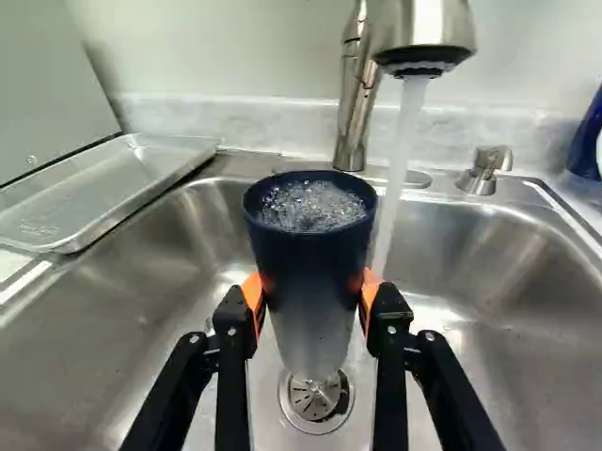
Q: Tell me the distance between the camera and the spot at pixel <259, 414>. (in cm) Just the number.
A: 30.9
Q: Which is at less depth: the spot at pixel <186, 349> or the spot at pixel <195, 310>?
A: spot at pixel <186, 349>
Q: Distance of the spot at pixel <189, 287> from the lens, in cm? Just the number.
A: 39.6
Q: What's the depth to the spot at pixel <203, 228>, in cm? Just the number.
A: 40.5
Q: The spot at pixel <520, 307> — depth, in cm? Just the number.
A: 30.5
